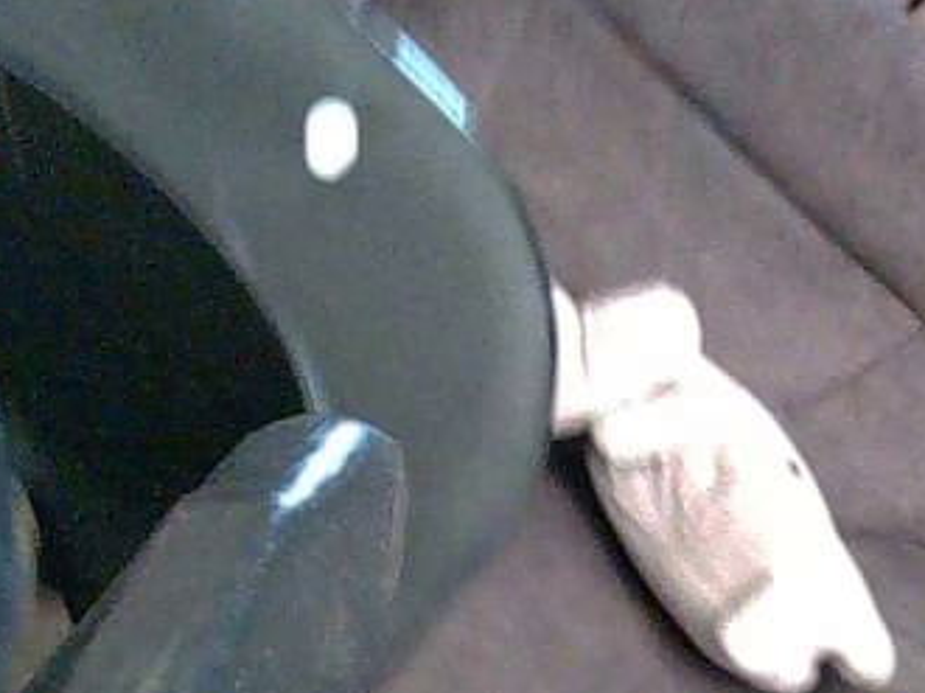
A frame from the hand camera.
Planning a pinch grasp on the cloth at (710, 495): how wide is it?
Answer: 15.7 centimetres
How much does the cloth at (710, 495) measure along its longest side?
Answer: 36.5 centimetres
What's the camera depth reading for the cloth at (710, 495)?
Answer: 86.3 centimetres
